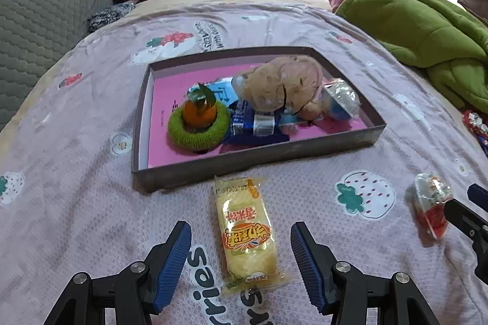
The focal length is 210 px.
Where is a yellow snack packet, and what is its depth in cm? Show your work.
Pixel: (249, 242)
Opposite edges: (221, 234), (271, 229)
Size in pixels = √((271 - 221)² + (234 - 229)²) = 50 px
Actual size ≈ 3.9 cm
Depth = focal length · actual size / size in pixels = 210 · 3.9 / 50 = 16.4 cm
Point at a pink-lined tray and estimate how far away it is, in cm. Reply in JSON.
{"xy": [159, 96], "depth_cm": 28.8}
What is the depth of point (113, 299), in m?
0.059
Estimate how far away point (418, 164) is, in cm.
21.9
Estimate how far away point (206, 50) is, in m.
0.380
